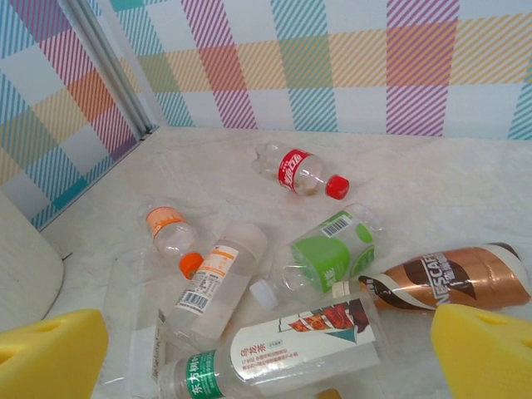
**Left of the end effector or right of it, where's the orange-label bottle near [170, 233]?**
left

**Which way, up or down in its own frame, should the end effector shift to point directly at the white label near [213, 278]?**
down

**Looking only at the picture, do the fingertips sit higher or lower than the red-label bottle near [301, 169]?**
lower

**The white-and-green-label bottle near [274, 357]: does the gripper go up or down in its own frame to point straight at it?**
down

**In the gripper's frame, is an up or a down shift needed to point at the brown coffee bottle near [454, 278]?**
down

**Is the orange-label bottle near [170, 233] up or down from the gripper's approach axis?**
down

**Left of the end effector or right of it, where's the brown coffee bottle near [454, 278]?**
right

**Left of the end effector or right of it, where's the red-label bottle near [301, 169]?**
right

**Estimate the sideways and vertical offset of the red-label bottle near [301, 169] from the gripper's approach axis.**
right: 5.1 cm; down: 8.9 cm

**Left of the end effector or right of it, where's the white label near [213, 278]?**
left

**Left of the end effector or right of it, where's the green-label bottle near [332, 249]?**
right

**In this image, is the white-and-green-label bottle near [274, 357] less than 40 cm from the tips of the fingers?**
yes

